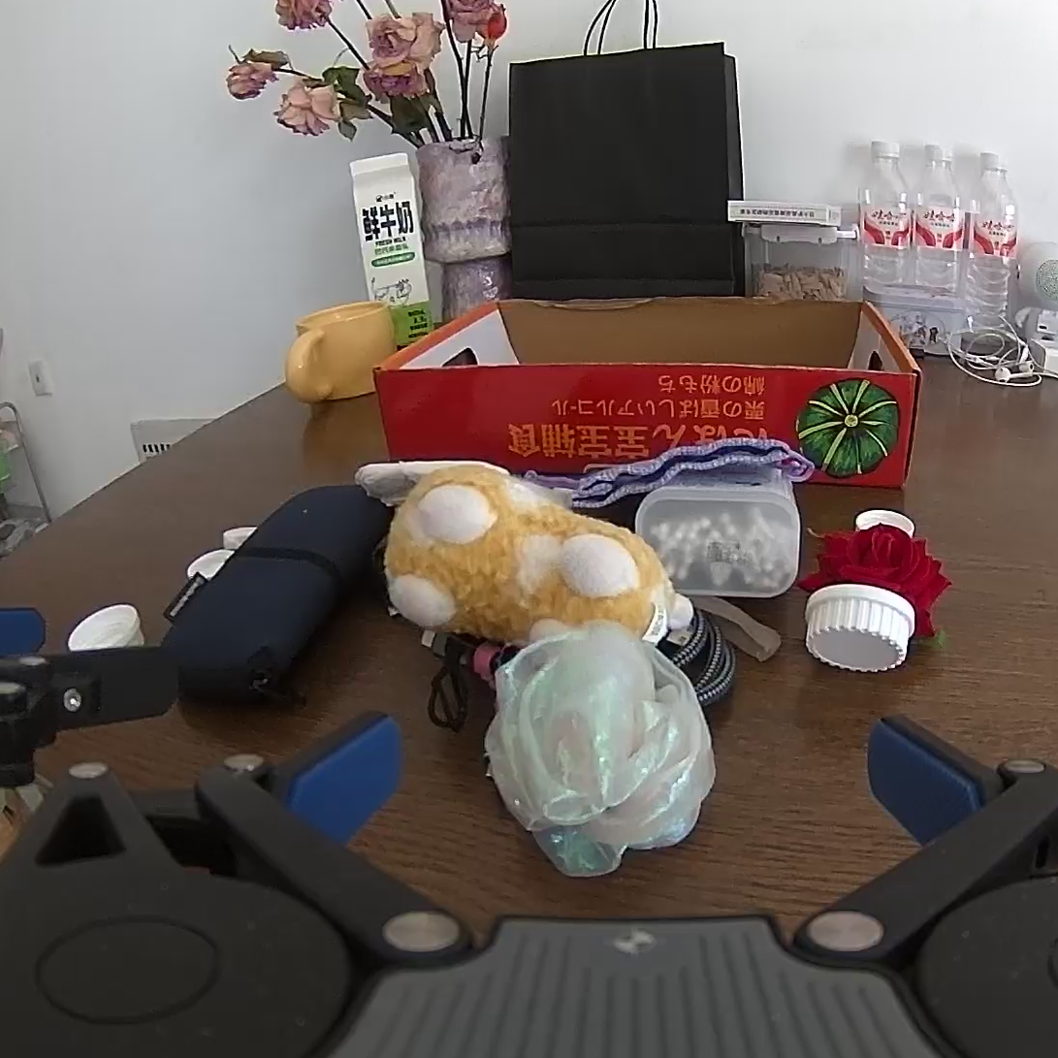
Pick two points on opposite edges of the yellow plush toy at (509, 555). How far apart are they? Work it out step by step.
True size ≈ 9.6 cm
Edge pixels: (387, 537), (669, 579)
Size in pixels = √((669 − 387)² + (579 − 537)²) = 285 px
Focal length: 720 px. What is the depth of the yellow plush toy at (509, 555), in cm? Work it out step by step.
Distance = focal length × true size ÷ size in pixels = 720 × 9.6 ÷ 285 = 24.3 cm
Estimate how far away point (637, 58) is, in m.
0.638
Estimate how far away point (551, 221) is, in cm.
74.6
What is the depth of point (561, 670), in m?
0.190
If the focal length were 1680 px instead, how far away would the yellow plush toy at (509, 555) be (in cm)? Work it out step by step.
Distance = focal length × true size ÷ size in pixels = 1680 × 9.6 ÷ 285 = 56.6 cm
